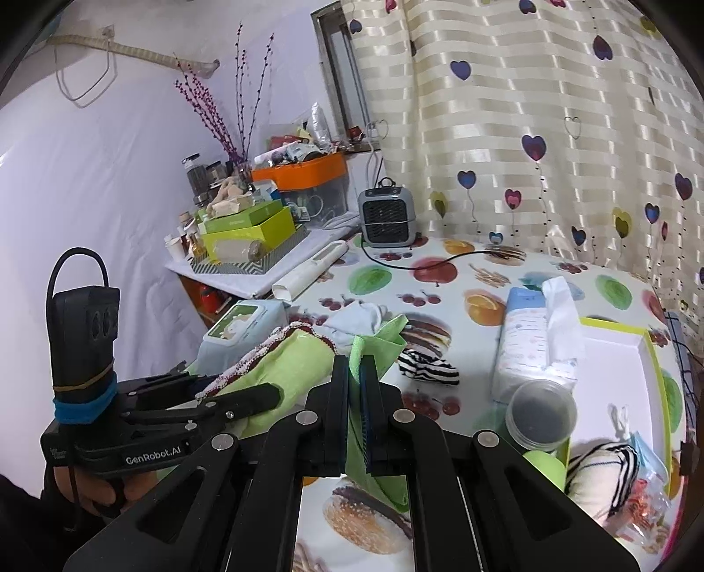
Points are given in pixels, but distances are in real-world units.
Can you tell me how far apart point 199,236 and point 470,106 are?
862 millimetres

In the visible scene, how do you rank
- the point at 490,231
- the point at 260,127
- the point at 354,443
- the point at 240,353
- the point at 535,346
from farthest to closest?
the point at 260,127
the point at 490,231
the point at 240,353
the point at 535,346
the point at 354,443

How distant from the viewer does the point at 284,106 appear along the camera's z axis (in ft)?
2.52

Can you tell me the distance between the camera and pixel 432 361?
27.9cm

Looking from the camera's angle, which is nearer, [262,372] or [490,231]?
[262,372]

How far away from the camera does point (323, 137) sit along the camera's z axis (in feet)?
2.43

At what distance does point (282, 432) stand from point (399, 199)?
1.716ft

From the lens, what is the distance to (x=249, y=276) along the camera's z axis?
634mm

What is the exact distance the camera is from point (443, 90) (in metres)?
0.45

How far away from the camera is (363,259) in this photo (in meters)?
0.58

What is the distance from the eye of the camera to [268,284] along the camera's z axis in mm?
588

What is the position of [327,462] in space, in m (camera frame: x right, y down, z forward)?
(-0.006, 0.046, 0.064)

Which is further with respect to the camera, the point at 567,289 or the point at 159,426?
the point at 567,289

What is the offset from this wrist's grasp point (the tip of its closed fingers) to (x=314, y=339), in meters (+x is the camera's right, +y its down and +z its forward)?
(-0.028, -0.002, 0.077)

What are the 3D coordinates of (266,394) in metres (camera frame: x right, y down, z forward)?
(-0.054, 0.064, 0.161)

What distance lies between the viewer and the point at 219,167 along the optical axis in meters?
1.02

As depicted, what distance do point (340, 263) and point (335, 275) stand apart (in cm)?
5.1

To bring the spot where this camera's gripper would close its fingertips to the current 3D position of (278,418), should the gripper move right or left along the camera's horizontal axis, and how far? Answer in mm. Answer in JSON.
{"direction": "left", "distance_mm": 49}

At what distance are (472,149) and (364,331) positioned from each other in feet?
1.62

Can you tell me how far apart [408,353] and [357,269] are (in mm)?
281

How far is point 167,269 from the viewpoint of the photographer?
967mm

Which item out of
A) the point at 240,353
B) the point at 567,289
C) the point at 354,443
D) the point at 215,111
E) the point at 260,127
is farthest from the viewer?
the point at 215,111

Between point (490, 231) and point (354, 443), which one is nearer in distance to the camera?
point (354, 443)

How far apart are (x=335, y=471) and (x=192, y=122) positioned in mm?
1271

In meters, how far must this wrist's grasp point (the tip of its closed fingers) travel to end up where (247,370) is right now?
0.09

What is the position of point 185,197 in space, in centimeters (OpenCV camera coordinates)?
(-69.4, -41.1, 93.8)

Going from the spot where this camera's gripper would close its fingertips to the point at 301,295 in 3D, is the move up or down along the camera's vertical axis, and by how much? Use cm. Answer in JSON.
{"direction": "up", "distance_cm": 3.6}
